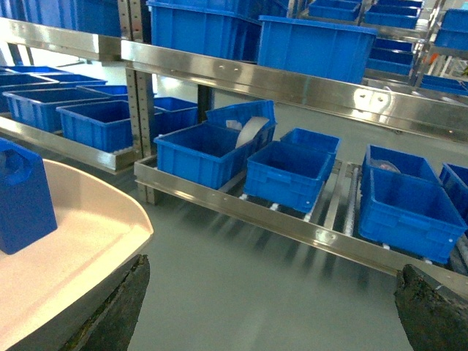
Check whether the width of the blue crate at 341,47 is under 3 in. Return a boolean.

false

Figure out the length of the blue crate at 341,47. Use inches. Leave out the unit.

13.2

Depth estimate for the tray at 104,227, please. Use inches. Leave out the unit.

11.7

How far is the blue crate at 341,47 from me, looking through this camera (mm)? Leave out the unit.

869

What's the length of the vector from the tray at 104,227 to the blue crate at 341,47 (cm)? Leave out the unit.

85.4

